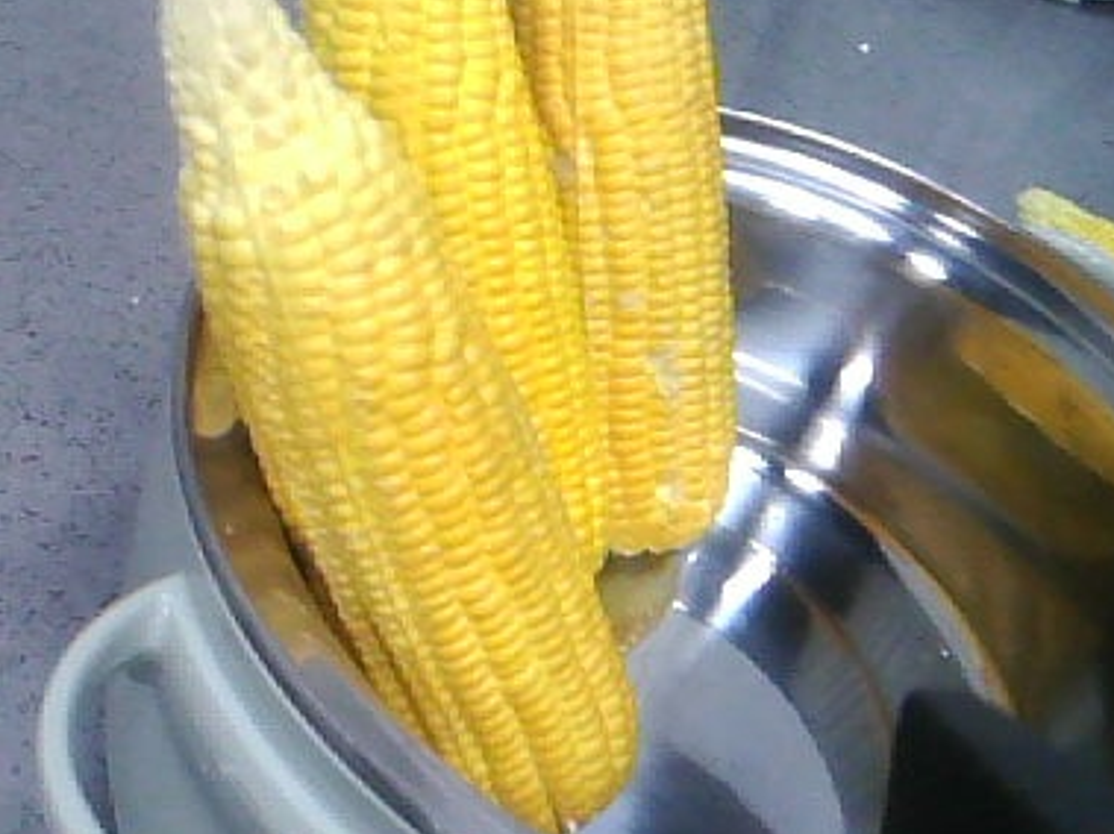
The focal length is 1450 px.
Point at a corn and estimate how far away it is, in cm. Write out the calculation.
Position in the image: (380, 397)
Edges: (254, 448), (488, 339)
Span in the image = sqrt((488 - 254)**2 + (448 - 339)**2) = 258 px
Real span ~ 4.5 cm
Distance = focal length * real span / span in the image = 1450 * 4.5 / 258 = 25.3 cm
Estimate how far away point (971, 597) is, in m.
0.369
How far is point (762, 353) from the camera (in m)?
0.394
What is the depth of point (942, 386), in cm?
37.3
